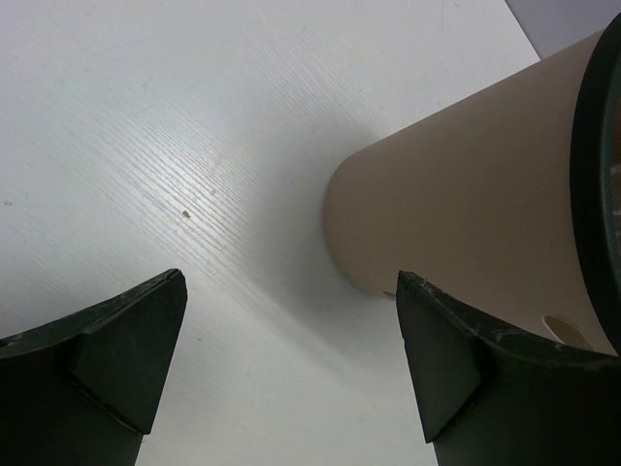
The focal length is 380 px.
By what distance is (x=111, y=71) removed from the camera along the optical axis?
287 millimetres

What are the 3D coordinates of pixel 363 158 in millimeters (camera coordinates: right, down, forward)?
(52, -68, 330)

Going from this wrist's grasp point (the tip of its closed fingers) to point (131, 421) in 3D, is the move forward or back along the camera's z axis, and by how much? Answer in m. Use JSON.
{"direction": "back", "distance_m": 0.046}

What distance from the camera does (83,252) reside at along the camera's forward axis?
27.7 cm

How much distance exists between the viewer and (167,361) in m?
0.131

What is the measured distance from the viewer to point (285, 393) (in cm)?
34.7

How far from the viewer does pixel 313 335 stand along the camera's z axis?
1.185ft

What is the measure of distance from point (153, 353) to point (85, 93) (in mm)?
243

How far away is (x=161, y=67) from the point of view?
0.304m

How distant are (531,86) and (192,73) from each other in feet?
0.821

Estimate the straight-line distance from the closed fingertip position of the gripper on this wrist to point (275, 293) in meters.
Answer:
0.199

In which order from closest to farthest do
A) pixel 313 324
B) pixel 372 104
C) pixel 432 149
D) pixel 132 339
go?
pixel 132 339, pixel 432 149, pixel 313 324, pixel 372 104

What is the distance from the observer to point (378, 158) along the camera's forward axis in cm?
29.8

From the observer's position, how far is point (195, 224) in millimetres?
314

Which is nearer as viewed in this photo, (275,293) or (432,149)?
(432,149)

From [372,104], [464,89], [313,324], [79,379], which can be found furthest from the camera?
[464,89]

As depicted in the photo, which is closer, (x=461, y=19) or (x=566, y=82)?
(x=566, y=82)

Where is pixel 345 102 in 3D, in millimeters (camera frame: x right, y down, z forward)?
(43, -135, 382)

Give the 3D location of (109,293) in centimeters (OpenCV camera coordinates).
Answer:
(-14.6, 4.3, 28.4)

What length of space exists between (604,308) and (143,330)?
0.171m

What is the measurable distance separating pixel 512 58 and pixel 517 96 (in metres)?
0.401

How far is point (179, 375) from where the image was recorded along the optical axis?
306 millimetres

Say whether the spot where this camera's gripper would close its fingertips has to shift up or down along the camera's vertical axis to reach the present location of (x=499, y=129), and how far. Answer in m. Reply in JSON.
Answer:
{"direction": "up", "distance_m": 0.070}

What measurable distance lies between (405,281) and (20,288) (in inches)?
10.34

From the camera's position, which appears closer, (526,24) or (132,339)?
(132,339)

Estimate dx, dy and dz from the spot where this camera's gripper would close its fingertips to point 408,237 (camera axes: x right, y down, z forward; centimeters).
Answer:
(7.4, -1.6, 9.8)
